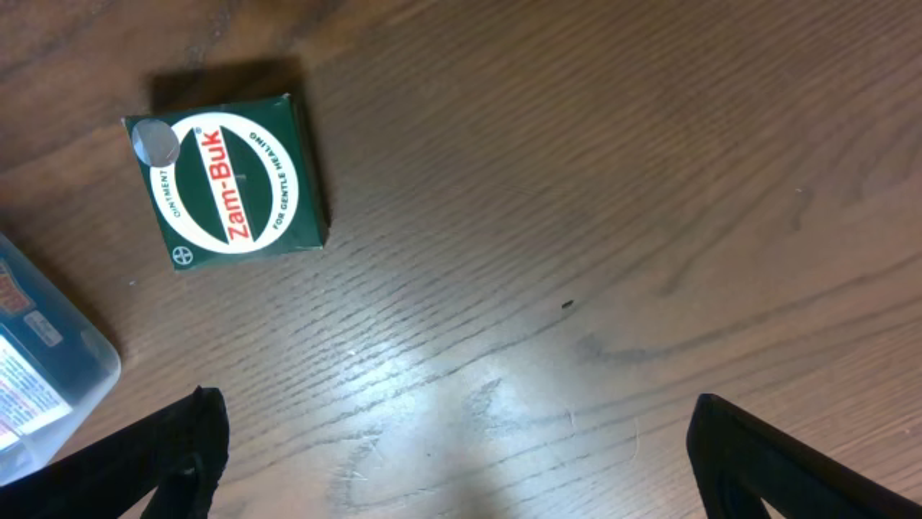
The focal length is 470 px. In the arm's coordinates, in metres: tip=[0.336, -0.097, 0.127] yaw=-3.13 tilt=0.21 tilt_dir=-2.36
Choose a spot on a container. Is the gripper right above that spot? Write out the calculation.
Container: pixel (59, 358)
Going straight down, the gripper lands at: (415, 249)
Offset right in the picture ≈ -0.156 m
Offset up in the picture ≈ -0.039 m
Picture right, in the arm's axes = (cos(yaw), sin(yaw)) = (cos(-3.13), sin(-3.13)) = (-1.000, -0.012)
Picture up, in the arm's axes = (-sin(yaw), cos(yaw)) = (0.012, -1.000)
Move = offset right * picture right + offset up * picture up = -0.156 * (-1.000, -0.012) + (-0.039) * (0.012, -1.000) = (0.156, 0.041) m
Target = tip + move = (0.336, -0.097) + (0.156, 0.041) = (0.492, -0.056) m
Length of the move = sqrt(0.156^2 + 0.041^2) = 0.161 m
Lined up (within 0.02 m)? 0.161 >= 0.02, so no
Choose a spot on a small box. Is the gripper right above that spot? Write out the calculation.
Small box: pixel (232, 188)
Going straight down, the gripper lands at: (415, 249)
Offset right in the picture ≈ -0.072 m
Offset up in the picture ≈ 0.035 m
Picture right, in the arm's axes = (cos(yaw), sin(yaw)) = (cos(-3.13), sin(-3.13)) = (-1.000, -0.012)
Picture up, in the arm's axes = (-sin(yaw), cos(yaw)) = (0.012, -1.000)
Move = offset right * picture right + offset up * picture up = -0.072 * (-1.000, -0.012) + 0.035 * (0.012, -1.000) = (0.072, -0.034) m
Target = tip + move = (0.336, -0.097) + (0.072, -0.034) = (0.408, -0.131) m
Length of the move = sqrt(0.072^2 + (-0.034)^2) = 0.080 m
Lined up (within 0.02 m)? 0.080 >= 0.02, so no
